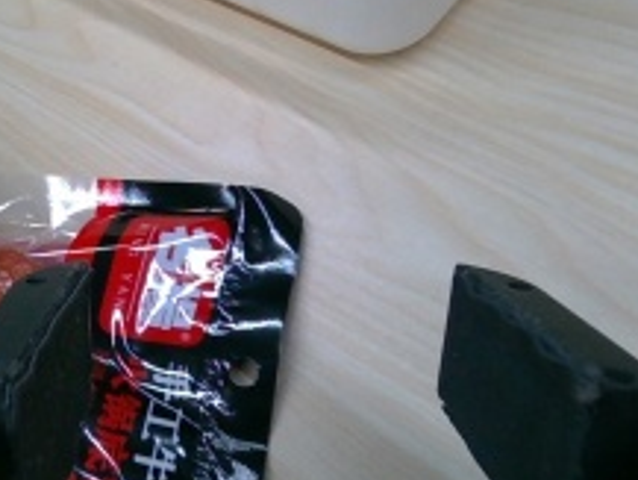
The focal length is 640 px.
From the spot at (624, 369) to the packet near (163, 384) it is 12.3 cm.
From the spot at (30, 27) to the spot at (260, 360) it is 19.1 cm.
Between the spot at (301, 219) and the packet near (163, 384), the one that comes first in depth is the packet near (163, 384).
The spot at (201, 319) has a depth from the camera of 17.8 cm.
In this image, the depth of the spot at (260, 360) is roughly 17.5 cm.
